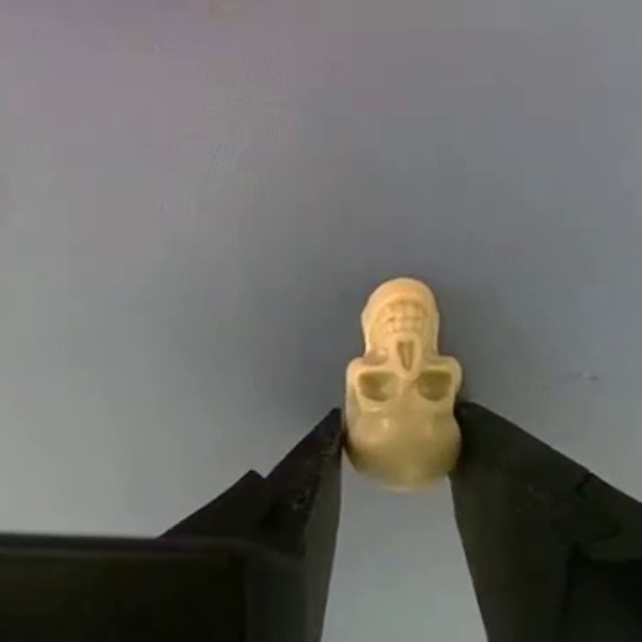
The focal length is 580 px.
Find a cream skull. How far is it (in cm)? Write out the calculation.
Pixel: (403, 380)
Edges: (403, 279), (403, 489)
Span in the image = 489 - 279 = 210 px
Actual span: about 3.5 cm
Distance from the camera = focal length * actual span / span in the image = 580 * 3.5 / 210 = 9.7 cm
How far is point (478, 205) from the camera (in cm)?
9.6
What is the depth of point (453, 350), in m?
0.106
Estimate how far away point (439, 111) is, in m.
0.091
